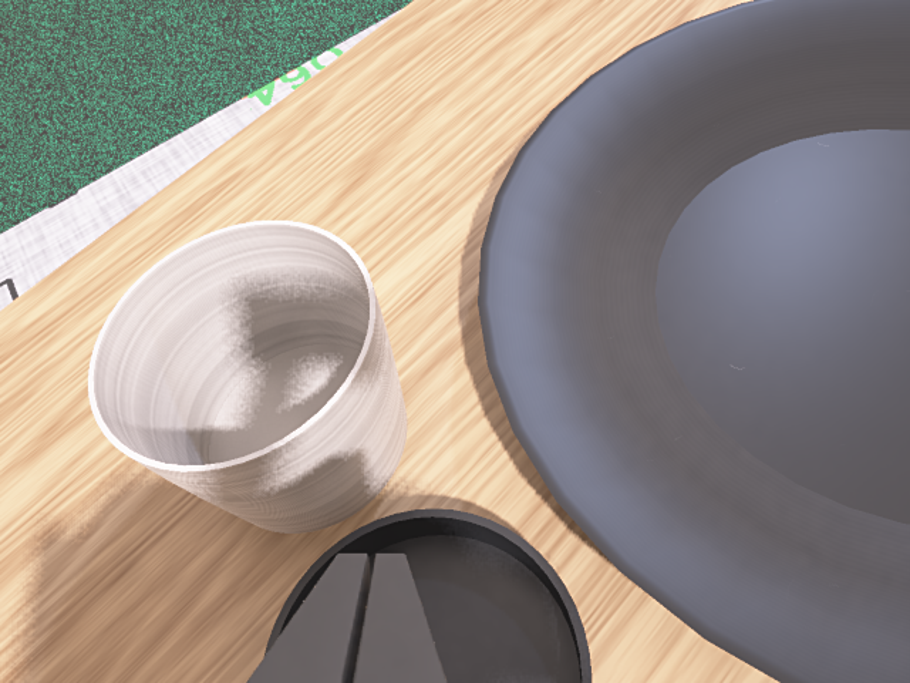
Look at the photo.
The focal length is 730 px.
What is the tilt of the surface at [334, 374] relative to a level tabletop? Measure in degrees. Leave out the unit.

0

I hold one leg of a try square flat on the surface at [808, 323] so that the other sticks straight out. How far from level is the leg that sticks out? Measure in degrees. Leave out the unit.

90

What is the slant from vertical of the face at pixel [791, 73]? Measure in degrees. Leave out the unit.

63

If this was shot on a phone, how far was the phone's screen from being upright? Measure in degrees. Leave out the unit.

55

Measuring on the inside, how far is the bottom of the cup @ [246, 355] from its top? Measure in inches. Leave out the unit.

2

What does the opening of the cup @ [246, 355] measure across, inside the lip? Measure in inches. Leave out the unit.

3

